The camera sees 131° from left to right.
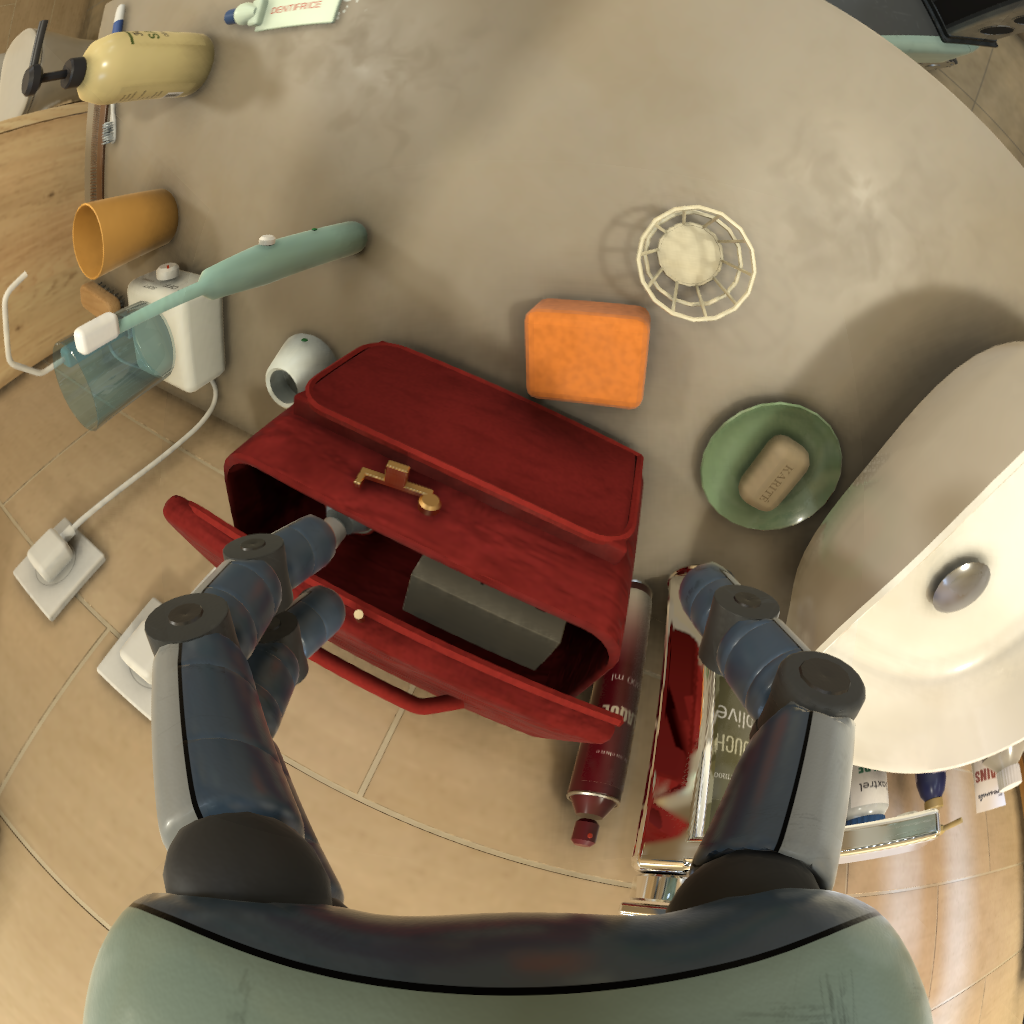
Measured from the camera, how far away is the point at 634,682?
0.334 m

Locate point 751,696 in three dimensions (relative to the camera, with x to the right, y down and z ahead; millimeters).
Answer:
(51, 39, 81)

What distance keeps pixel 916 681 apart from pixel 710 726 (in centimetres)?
32.7

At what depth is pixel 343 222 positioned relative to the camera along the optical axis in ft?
0.859

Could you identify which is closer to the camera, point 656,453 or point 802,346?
point 802,346

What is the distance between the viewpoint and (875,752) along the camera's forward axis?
287 millimetres

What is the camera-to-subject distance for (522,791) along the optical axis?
29.1cm

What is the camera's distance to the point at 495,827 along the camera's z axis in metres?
0.267

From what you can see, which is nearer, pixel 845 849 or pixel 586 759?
pixel 845 849

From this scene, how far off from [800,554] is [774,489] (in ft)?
0.348

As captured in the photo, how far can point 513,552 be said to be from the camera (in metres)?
0.230

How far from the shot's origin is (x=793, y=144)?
0.526 ft

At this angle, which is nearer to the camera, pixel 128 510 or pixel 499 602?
pixel 499 602

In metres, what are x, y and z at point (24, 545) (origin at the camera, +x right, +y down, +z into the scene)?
(-0.485, 0.033, 0.254)

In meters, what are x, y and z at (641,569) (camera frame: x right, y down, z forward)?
(0.121, 0.054, 0.405)

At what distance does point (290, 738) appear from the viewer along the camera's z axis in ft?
0.874

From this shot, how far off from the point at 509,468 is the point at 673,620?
20.2 cm

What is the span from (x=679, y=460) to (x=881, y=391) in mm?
167

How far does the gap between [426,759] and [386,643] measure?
0.537 ft

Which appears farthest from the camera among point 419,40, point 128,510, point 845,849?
point 128,510

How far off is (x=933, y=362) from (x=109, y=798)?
0.654 m

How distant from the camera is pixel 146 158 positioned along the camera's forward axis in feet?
0.804

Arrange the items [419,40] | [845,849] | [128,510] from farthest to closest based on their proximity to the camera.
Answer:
[128,510] → [419,40] → [845,849]
